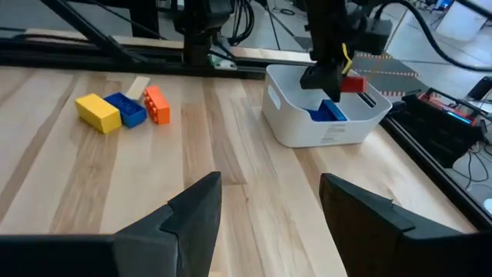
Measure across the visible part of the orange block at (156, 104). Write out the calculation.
Physical size ≈ 3.7 cm
Edge pixels: (146, 109), (167, 101)
Size in the image = √((167 - 146)² + (109 - 101)²) = 22 px
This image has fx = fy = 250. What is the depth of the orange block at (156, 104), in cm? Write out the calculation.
Distance from the camera = focal length · physical size / size in the image = 250 · 3.7 / 22 = 42.0 cm
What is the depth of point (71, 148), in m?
0.33
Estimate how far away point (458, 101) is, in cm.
195.7
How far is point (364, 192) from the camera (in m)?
0.08
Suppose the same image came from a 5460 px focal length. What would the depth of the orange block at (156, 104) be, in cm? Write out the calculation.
Distance from the camera = focal length · physical size / size in the image = 5460 · 3.7 / 22 = 918.3 cm
